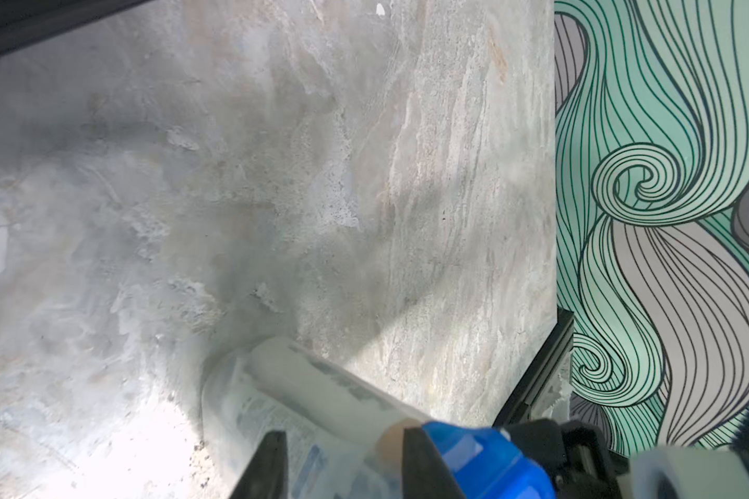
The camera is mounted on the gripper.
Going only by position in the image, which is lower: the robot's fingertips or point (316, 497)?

point (316, 497)

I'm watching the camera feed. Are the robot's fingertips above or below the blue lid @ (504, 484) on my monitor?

above

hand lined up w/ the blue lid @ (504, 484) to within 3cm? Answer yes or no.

no

